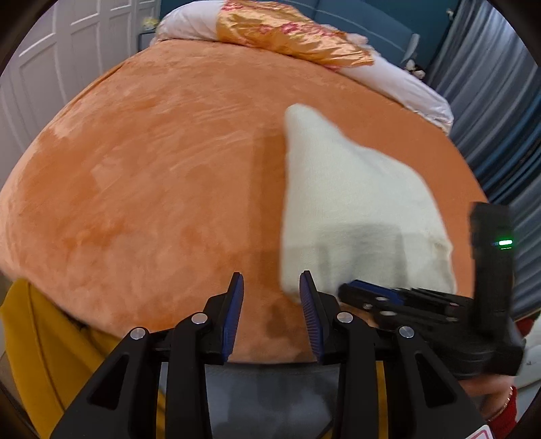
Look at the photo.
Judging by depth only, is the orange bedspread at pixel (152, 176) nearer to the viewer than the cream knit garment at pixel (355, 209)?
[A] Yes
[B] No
B
